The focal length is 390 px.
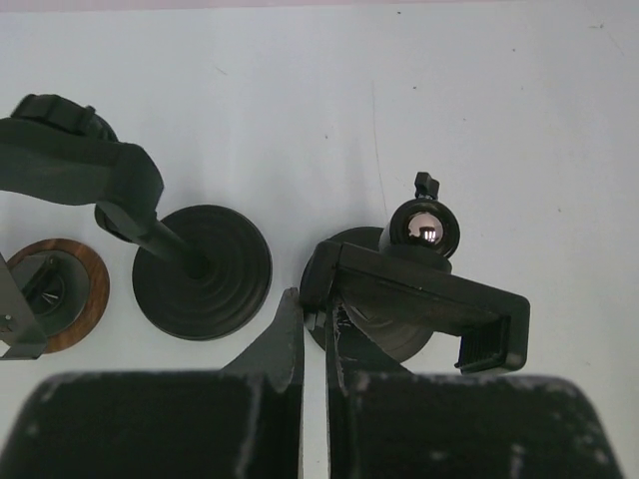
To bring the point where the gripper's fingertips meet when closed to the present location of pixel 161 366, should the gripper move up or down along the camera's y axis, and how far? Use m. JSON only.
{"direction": "down", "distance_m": 0.081}

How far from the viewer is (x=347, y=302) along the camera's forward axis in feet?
0.488

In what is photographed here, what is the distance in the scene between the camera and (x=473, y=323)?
132 millimetres

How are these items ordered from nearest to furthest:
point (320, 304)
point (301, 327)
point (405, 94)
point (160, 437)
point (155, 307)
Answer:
point (160, 437) → point (301, 327) → point (320, 304) → point (155, 307) → point (405, 94)

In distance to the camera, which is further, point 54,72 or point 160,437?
point 54,72

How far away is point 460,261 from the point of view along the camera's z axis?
13.12 inches

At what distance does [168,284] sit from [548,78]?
403 mm

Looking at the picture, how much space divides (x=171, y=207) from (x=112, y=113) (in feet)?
0.376

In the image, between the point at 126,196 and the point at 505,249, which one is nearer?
the point at 126,196

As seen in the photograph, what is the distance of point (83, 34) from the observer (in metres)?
0.388

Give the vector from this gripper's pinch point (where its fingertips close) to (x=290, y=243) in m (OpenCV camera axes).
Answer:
(-0.026, -0.017, 0.186)

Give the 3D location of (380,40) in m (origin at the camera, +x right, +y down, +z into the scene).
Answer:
(0.058, -0.204, 0.390)

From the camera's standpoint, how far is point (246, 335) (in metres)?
0.316

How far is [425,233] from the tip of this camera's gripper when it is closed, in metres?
0.046

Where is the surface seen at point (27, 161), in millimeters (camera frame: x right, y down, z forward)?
(-95, -26, 124)

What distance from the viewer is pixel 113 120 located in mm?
364

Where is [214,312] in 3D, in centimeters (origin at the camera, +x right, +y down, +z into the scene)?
(-8.5, 5.5, 30.5)

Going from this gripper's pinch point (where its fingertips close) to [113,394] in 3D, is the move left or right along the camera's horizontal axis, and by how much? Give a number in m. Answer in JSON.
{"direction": "left", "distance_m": 0.016}

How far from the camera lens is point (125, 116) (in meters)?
0.365

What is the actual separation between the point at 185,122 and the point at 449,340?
306 mm

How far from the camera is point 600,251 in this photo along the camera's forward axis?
1.102ft

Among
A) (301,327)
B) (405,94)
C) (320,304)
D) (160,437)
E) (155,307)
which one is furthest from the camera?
(405,94)

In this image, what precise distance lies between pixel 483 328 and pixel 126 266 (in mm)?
296

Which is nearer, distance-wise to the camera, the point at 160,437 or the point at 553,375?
the point at 160,437

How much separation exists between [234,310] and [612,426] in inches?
12.12

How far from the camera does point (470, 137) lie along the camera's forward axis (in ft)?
1.193

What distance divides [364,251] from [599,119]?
0.367 metres
